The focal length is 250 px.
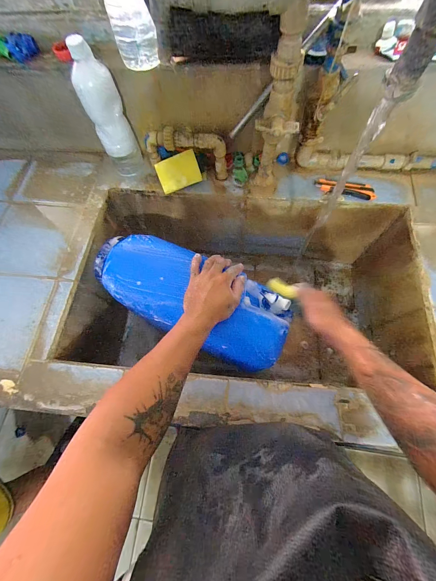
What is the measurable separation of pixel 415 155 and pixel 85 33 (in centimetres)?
76.5

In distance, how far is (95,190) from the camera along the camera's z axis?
0.65 m

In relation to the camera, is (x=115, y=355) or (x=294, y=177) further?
(x=115, y=355)

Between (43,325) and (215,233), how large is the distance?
509mm

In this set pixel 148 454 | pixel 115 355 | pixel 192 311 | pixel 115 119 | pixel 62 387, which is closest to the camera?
pixel 148 454

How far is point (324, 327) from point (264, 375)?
13.95 inches

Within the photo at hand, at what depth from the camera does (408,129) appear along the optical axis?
1.858ft

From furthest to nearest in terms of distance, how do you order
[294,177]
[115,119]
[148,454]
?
[294,177], [115,119], [148,454]

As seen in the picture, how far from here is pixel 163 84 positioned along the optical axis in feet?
1.70

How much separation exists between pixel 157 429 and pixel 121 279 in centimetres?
30.3

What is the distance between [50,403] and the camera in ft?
1.51

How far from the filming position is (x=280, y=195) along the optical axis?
0.62 metres

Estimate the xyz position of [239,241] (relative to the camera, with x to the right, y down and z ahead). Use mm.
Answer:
(68, -157, 806)

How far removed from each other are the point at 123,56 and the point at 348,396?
75.8 centimetres

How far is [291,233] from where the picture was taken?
761 millimetres

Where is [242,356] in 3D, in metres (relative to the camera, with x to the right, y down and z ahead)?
(0.046, 0.125, 0.472)

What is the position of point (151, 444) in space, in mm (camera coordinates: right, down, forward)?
(-77, 179, 292)

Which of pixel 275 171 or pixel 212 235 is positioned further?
pixel 212 235

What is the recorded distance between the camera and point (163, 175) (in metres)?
0.61

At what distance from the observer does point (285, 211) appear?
656mm

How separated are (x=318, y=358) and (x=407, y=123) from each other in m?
0.62

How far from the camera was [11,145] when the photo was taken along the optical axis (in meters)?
0.67

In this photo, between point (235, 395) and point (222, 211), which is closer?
point (235, 395)
